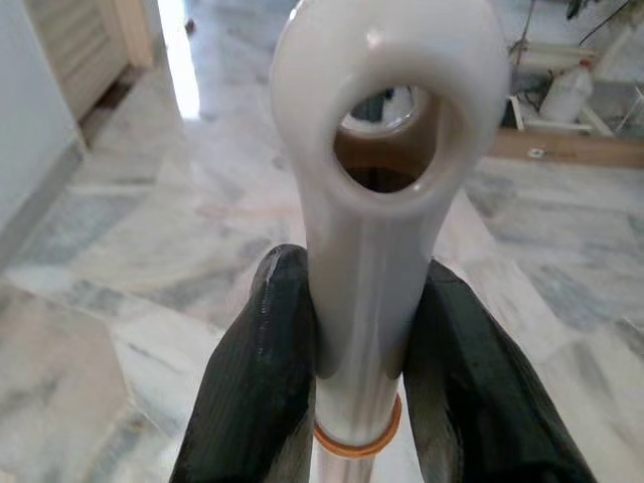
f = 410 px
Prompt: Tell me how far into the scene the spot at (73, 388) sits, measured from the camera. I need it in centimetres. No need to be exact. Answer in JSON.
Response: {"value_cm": 81}

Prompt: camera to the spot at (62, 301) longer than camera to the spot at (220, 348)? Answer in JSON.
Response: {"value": true}

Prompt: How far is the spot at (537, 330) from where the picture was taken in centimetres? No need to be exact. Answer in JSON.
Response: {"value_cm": 100}

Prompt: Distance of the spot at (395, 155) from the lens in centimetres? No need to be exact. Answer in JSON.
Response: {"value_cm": 7}

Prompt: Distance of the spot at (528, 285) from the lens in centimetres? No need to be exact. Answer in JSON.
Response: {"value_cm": 110}

